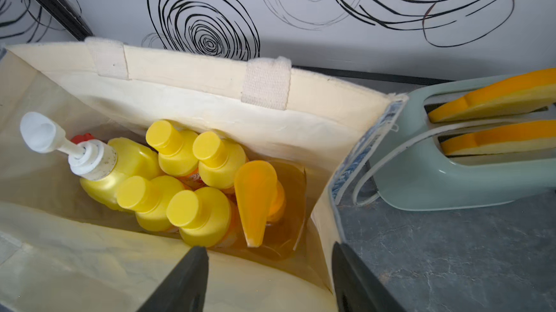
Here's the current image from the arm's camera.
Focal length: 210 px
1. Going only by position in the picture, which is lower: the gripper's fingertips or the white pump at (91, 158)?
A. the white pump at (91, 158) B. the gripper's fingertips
B
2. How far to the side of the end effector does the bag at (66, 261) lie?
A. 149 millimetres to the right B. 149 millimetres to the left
B
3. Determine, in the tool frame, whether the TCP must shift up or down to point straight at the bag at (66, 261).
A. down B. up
A
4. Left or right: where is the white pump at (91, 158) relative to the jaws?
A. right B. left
B
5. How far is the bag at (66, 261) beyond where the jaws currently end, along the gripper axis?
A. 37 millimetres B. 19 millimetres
A
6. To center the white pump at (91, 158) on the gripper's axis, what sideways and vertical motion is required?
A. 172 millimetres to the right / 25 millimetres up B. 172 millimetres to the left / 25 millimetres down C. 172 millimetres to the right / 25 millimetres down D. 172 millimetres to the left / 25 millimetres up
B
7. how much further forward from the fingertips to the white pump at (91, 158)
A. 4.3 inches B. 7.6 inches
A
